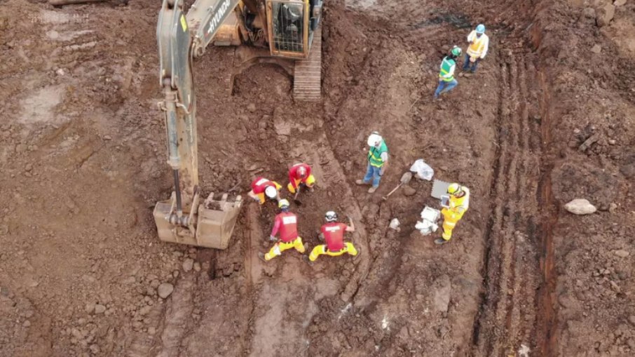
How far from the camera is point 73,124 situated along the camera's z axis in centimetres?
920

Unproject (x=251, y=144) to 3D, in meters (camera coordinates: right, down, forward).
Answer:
(-1.43, -0.75, 10.55)

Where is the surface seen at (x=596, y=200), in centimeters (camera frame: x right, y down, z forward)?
(519, 41, 902)

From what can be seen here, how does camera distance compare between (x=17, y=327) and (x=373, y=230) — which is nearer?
(x=17, y=327)

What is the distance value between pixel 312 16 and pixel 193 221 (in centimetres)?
539

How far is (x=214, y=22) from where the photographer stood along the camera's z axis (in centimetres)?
739

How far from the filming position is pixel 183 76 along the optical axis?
255 inches

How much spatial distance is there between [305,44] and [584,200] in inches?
250

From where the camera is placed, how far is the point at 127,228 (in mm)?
8438

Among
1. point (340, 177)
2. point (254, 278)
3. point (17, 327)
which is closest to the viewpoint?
point (17, 327)

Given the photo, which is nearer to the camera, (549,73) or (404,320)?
(404,320)

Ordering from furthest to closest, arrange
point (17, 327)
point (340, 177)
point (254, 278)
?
point (340, 177) > point (254, 278) > point (17, 327)

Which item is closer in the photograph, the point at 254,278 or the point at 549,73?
the point at 254,278

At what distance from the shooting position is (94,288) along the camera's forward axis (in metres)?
7.85

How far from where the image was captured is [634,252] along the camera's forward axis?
8211 millimetres

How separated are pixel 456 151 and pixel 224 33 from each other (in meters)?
5.68

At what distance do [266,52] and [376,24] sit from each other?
3502 mm

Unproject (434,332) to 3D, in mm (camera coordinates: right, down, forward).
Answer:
(1909, 2496, 7863)

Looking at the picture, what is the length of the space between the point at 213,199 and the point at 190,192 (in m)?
1.27

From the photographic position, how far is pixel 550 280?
331 inches

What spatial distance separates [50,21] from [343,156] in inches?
292

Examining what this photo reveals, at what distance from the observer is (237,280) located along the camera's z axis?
833cm

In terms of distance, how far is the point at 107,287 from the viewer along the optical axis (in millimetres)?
7938
